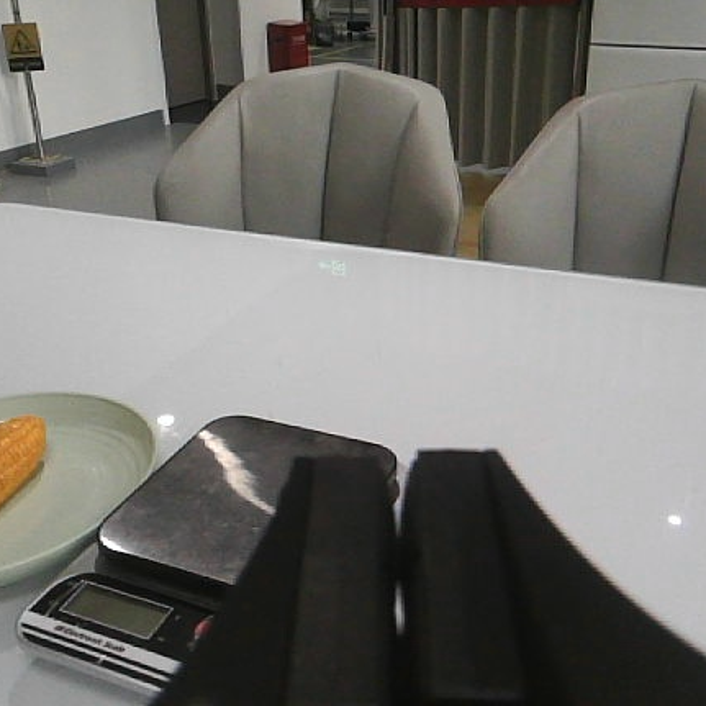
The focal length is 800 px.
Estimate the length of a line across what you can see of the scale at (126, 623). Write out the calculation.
True span: about 20.4 cm
Edge pixels: (56, 660), (333, 434)
Apparent span = sqrt((333 - 56)^2 + (660 - 434)^2) = 357 px
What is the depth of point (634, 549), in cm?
48.7
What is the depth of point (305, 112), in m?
1.294
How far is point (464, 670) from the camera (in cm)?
7.4
